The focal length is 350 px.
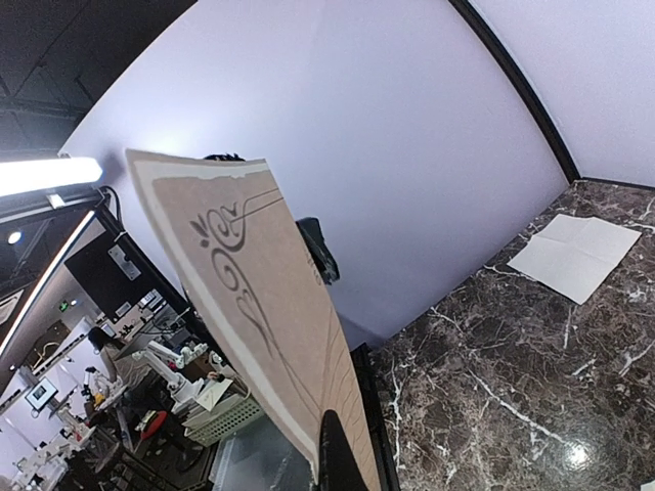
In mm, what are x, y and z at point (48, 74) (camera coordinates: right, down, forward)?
(-2458, -1573, 2276)

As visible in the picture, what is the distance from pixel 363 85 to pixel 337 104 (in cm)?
7.6

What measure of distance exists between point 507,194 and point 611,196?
0.884ft

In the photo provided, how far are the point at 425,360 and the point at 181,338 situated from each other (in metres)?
0.736

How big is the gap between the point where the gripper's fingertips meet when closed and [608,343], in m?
0.495

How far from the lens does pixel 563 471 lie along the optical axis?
279mm

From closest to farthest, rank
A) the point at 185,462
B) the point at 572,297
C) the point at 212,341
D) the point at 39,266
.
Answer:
the point at 572,297 → the point at 212,341 → the point at 185,462 → the point at 39,266

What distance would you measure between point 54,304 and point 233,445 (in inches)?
229.56

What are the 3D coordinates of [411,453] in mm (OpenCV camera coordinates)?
(148, 326, 474)

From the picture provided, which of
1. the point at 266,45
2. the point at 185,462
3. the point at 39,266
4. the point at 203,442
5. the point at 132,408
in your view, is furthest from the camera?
the point at 39,266

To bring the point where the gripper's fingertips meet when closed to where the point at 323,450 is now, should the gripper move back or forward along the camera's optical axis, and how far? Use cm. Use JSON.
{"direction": "back", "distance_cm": 2.2}

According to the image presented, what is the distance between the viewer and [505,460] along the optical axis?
1.154 feet

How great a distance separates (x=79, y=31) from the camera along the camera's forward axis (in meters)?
2.174

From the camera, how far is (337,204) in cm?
78.1

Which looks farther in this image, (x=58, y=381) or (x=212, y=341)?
(x=58, y=381)

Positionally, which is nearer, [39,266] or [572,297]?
[572,297]

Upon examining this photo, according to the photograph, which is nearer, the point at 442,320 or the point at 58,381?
the point at 442,320

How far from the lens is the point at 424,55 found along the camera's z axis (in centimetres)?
70.8

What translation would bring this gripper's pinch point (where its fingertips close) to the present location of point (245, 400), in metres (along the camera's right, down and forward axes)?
(-0.198, 0.365, 0.783)

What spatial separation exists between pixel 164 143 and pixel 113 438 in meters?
3.237

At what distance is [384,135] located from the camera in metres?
0.749

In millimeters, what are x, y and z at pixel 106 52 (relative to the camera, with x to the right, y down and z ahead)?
(-2015, -1852, 2580)

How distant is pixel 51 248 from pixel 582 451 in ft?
16.247

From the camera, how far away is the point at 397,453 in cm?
49.4

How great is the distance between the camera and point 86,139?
73.0cm

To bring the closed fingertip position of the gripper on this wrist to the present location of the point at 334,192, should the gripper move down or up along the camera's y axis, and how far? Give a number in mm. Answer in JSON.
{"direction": "up", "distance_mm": 172}

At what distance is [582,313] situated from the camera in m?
0.439
